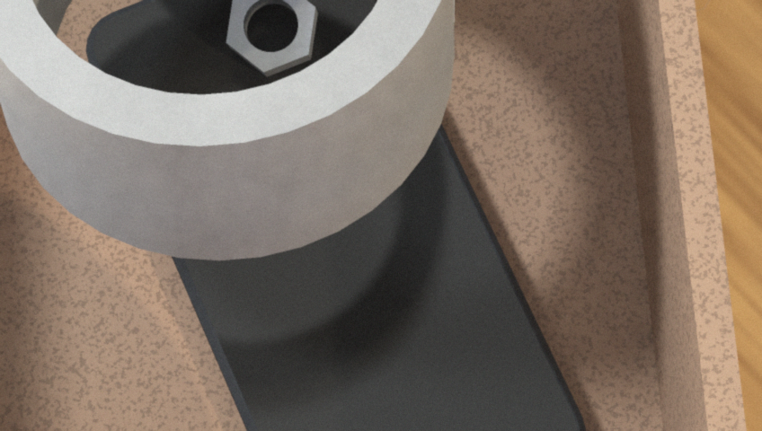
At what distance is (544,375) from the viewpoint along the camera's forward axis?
570 mm

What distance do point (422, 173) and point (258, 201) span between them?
8.6cm

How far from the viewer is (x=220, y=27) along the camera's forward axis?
59.9 cm

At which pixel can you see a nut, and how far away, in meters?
[279, 57], 0.585 meters

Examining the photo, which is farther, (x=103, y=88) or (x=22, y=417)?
(x=22, y=417)

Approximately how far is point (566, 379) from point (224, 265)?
0.270ft

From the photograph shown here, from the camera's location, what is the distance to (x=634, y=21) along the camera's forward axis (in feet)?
1.887

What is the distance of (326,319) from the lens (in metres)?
0.575

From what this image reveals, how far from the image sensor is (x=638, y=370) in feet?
1.897

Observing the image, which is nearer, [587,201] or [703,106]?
[703,106]

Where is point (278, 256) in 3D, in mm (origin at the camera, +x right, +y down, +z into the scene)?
(-24, 9, 580)

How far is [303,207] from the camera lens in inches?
20.29

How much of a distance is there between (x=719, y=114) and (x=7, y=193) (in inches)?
6.66

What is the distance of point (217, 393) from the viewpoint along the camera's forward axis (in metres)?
0.577

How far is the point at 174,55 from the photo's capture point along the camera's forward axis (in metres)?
0.597

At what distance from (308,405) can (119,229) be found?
0.226ft

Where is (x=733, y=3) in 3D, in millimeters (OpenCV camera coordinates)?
(85, -51, 612)
